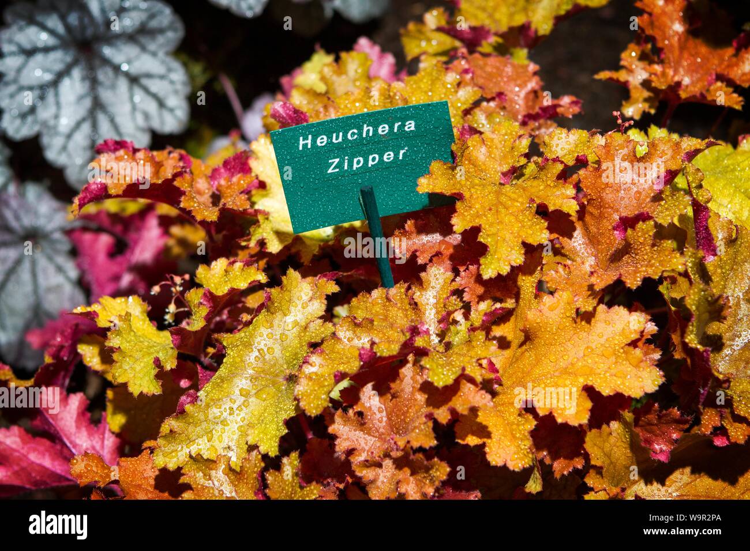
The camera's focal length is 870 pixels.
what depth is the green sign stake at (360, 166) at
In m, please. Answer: That's 0.462 metres.
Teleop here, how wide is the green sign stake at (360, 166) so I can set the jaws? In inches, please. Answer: That'd be about 3.7 inches.
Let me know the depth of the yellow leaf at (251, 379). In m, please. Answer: That's 0.447 metres.
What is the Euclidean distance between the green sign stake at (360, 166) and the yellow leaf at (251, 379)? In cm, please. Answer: I get 12.5 centimetres.
